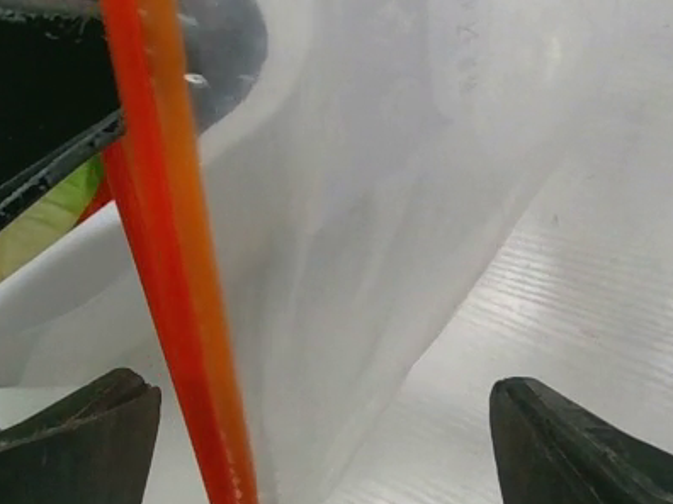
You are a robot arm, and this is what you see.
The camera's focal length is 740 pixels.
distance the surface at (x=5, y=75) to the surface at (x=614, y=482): 106 mm
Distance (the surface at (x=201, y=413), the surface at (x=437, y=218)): 272 mm
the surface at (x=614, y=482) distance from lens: 88 mm
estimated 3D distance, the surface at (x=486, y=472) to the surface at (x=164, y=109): 281 mm
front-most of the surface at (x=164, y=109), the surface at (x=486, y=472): the surface at (x=164, y=109)
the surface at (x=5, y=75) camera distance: 116 mm
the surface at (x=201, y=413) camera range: 137 mm
